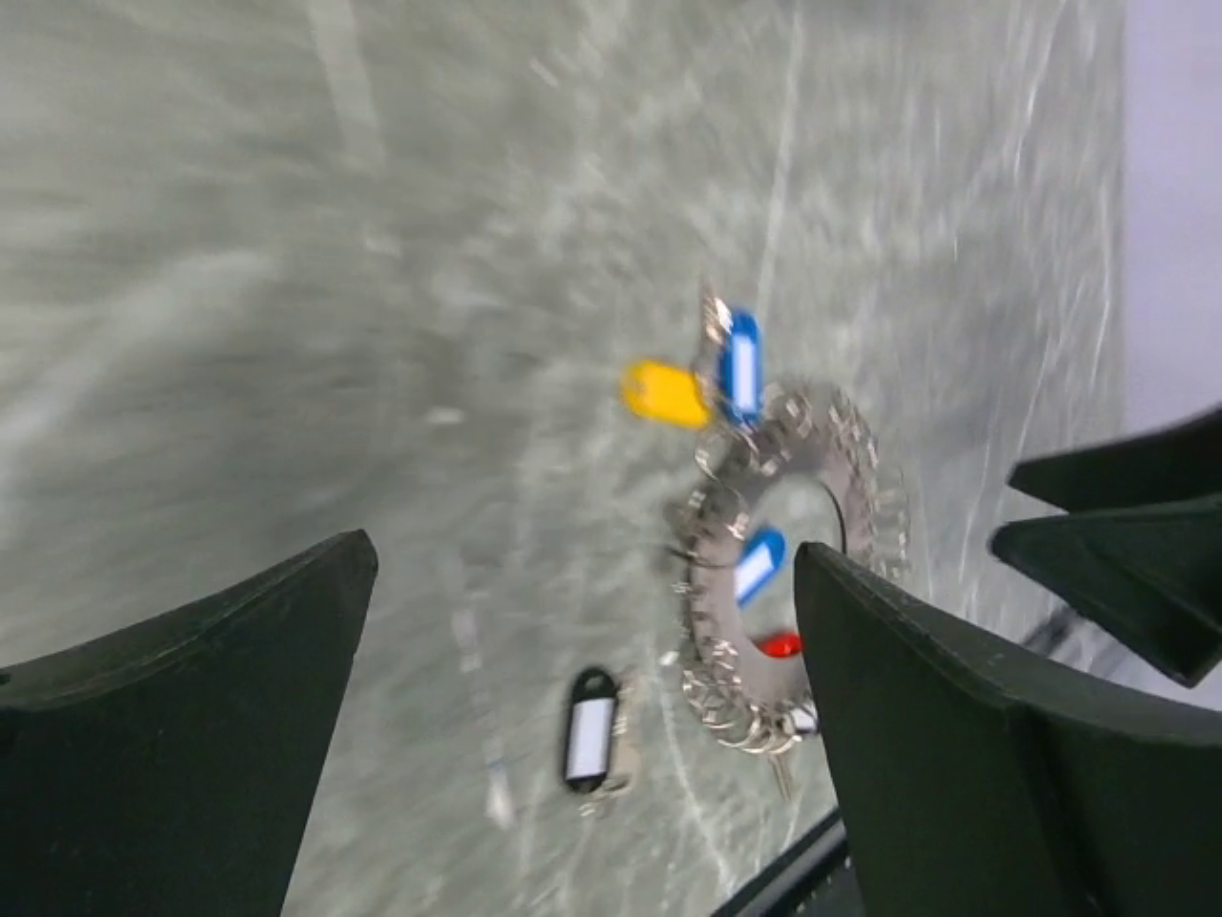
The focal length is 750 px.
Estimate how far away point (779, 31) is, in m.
0.321
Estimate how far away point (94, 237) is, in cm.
18.0
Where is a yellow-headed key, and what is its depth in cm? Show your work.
Location: (659, 392)
Endpoints: (662, 422), (674, 368)
Size in pixels = sqrt((674 - 662)^2 + (422 - 368)^2) = 55 px
Real size ≈ 2.2 cm
Depth = focal length * real size / size in pixels = 750 * 2.2 / 55 = 30.0 cm
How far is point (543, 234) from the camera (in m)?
0.257
